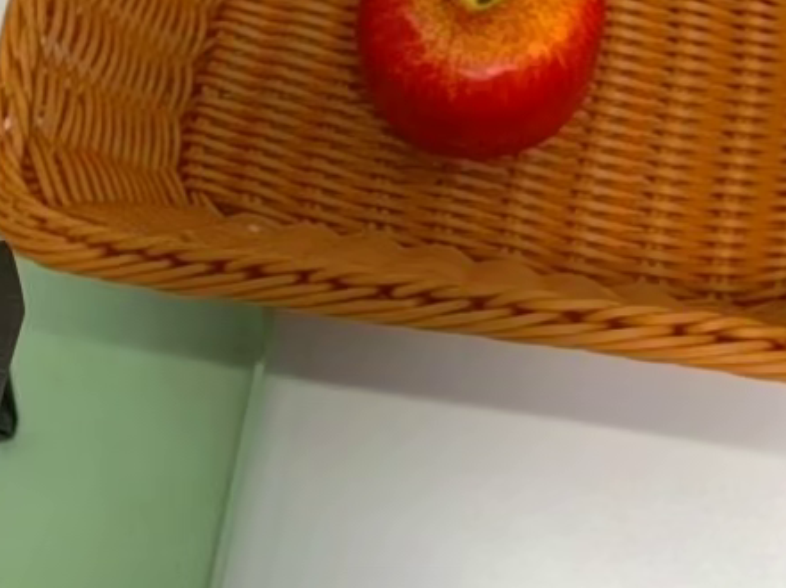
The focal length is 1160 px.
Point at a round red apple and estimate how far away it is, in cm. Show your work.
Position in the image: (478, 15)
Endpoints: (360, 1), (596, 51)
Size in pixels = √((596 − 360)² + (51 − 1)²) = 241 px
True size ≈ 7.2 cm
Depth = focal length × true size ÷ size in pixels = 1160 × 7.2 ÷ 241 = 34.7 cm
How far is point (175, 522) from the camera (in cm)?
40.0
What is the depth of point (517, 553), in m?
0.39
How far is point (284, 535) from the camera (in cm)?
39.7
